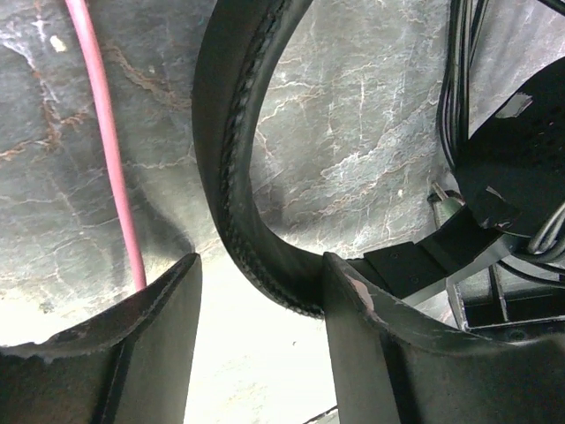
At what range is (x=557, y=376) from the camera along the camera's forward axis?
3.5 centimetres

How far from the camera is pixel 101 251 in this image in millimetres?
128

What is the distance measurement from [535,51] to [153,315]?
21.7 cm

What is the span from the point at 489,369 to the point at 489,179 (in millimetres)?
150

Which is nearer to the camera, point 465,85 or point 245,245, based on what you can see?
point 245,245

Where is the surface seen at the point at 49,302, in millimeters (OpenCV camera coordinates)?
(-81, 31, 128)

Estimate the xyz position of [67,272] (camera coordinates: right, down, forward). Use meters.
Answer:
(-0.073, 0.020, 0.125)

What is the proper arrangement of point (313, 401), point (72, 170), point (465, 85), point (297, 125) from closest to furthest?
point (72, 170) < point (297, 125) < point (465, 85) < point (313, 401)

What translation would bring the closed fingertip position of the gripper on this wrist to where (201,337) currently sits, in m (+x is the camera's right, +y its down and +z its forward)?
(-0.031, 0.042, 0.035)

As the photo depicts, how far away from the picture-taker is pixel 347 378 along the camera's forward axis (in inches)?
4.10

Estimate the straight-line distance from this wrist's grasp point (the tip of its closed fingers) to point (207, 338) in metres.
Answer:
0.064

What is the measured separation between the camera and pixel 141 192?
4.86 inches

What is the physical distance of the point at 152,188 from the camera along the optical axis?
125 mm

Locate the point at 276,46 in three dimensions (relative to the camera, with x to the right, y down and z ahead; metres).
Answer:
(-0.001, -0.034, 0.079)

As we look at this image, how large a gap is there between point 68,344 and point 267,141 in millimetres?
95

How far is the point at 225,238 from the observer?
10.4 cm

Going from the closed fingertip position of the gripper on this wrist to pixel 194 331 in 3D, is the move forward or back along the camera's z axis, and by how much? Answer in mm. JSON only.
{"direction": "back", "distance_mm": 18}

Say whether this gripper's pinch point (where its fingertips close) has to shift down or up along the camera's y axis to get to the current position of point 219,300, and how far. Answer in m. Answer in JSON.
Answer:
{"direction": "down", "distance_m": 0.022}

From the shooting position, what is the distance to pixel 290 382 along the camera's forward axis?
0.864 ft

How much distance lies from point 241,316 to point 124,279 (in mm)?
70

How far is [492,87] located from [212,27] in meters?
0.156

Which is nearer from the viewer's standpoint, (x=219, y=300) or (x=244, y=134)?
(x=244, y=134)

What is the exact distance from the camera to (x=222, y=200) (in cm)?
9.4

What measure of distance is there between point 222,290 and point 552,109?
15.5 centimetres

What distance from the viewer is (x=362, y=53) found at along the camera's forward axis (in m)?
0.139

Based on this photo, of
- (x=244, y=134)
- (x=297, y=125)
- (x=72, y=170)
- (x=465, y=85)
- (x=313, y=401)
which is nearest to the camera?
(x=244, y=134)

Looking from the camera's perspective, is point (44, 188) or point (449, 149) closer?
point (44, 188)
